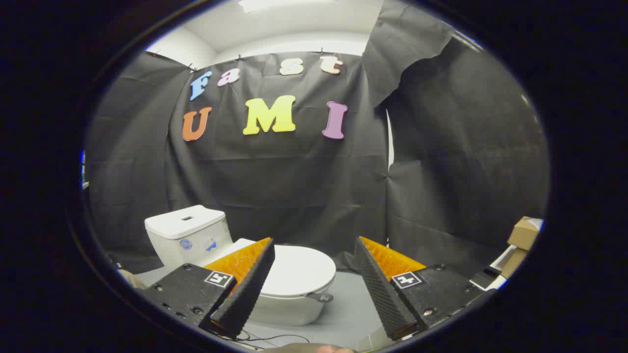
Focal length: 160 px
[request] Need depth of the surface at (288,124) from the camera.
A. 103.0cm
B. 282.2cm
C. 170.5cm
D. 467.2cm
[reply] A
[request] Give an estimate of the distance between the surface at (213,145) and the surface at (286,102).
A. 44.6cm
B. 70.1cm
C. 28.3cm
D. 110.2cm
[reply] B
[request] What's the distance from my viewpoint to the surface at (213,145)?
A. 103.8cm
B. 55.8cm
[reply] A
[request] From this vantage point, how far off is the surface at (316,234)?
A. 29.2cm
B. 112.0cm
C. 57.2cm
D. 219.4cm
[reply] B
[request] Measure the straight-line distance from the surface at (288,124) to the surface at (396,204).
A. 45.4cm
B. 187.5cm
C. 381.0cm
D. 92.3cm
[reply] D
